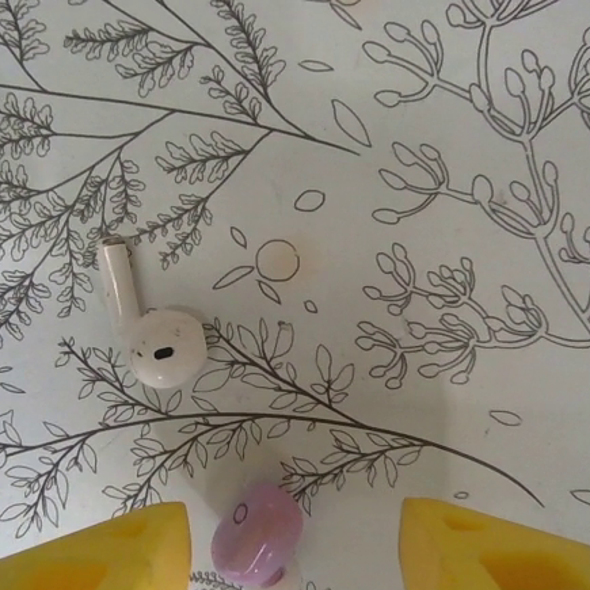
**Question:** Moving leftward in the image from the purple earbud @ (265,537), is the gripper heading away from or toward the white earbud @ (156,332)?
**Answer:** toward

**Question:** Reading across the image the way English is read, which one comes earlier, the white earbud @ (156,332) or the purple earbud @ (265,537)?
**Answer:** the white earbud

**Question:** If y coordinates were measured upward from the bottom edge of the photo, which of the white earbud @ (156,332) or the purple earbud @ (265,537) would have the larger y?
**Answer:** the white earbud

**Question:** Ranked by vertical place in the image, with rank 1 nearest the top edge, which of the white earbud @ (156,332) or the purple earbud @ (265,537) has the higher-numbered rank?
**Answer:** the purple earbud

